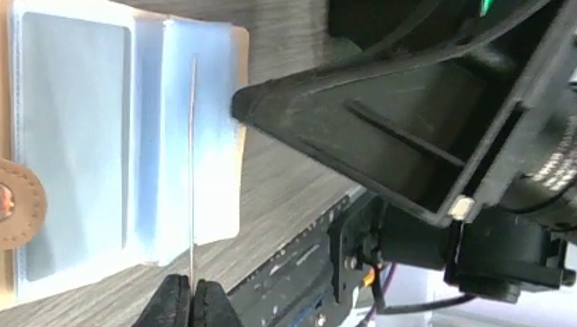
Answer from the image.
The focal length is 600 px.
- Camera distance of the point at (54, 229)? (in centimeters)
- 19.1cm
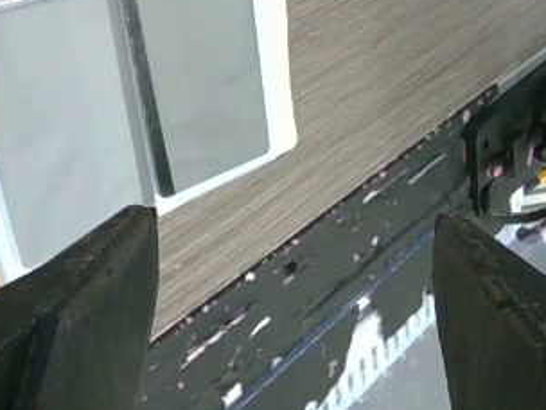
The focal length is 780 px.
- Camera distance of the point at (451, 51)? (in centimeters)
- 43.2cm
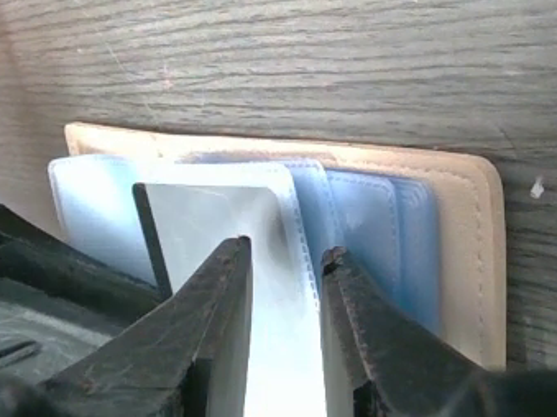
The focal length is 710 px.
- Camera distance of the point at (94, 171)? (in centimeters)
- 20.7cm
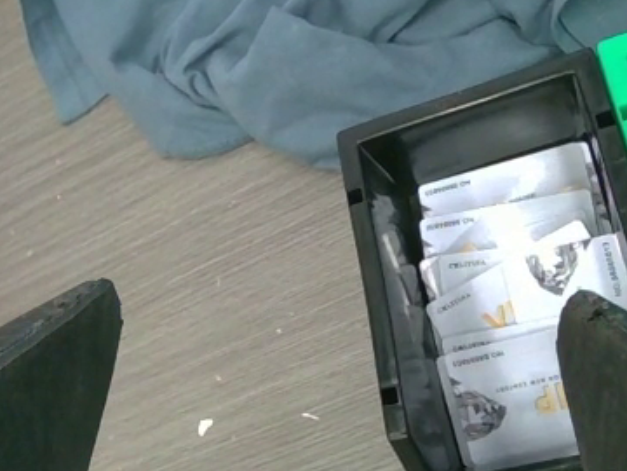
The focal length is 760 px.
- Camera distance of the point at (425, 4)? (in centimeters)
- 39.5cm
